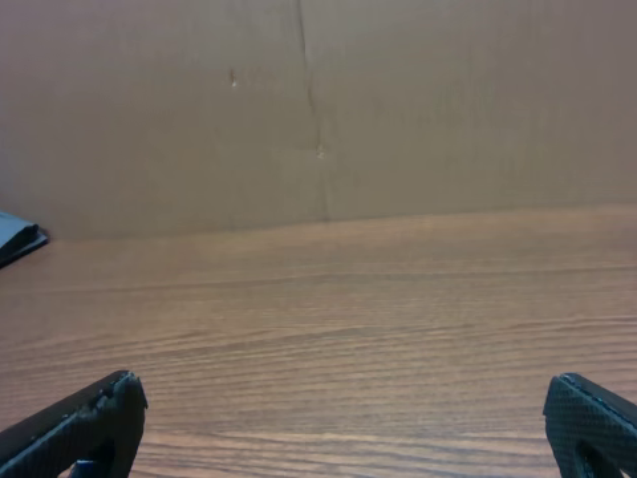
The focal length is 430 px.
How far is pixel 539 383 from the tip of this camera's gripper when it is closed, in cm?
28.1

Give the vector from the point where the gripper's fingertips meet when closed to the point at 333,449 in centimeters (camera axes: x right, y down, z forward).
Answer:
(0.5, 11.0, 19.9)

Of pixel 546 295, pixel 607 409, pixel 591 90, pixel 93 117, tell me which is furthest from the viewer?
pixel 93 117

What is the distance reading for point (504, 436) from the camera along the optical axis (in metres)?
0.280

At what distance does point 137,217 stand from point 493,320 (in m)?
0.550

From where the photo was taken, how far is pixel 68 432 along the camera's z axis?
0.240 feet

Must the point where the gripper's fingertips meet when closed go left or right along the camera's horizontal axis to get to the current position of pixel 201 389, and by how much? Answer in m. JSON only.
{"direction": "left", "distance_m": 0.104}

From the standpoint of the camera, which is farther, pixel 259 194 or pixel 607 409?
pixel 259 194

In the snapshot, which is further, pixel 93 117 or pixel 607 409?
pixel 93 117

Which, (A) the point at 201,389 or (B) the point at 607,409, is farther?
(A) the point at 201,389

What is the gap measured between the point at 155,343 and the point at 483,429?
31.3 centimetres

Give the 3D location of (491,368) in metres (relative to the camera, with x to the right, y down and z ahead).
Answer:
(0.138, 0.103, 0.335)

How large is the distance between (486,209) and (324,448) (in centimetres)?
42.5

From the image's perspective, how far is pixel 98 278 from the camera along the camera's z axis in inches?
23.32

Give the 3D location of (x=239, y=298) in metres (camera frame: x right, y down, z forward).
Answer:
(-0.088, 0.066, 0.491)

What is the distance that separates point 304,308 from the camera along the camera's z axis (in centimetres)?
45.2

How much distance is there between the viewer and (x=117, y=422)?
87 mm

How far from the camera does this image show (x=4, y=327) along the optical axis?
51.1cm

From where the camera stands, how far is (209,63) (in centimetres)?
56.8

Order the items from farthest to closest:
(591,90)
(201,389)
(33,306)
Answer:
(33,306) > (591,90) > (201,389)

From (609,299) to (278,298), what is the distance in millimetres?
330

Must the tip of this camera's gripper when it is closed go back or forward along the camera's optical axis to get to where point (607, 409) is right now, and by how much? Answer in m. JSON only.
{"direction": "back", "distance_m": 0.023}

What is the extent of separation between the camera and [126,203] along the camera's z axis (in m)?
0.685

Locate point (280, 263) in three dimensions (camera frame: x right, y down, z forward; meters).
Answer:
(-0.047, 0.031, 0.549)

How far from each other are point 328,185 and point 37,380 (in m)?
0.402

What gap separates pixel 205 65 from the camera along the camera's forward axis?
1.871 feet

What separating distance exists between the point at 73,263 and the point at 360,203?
427 millimetres
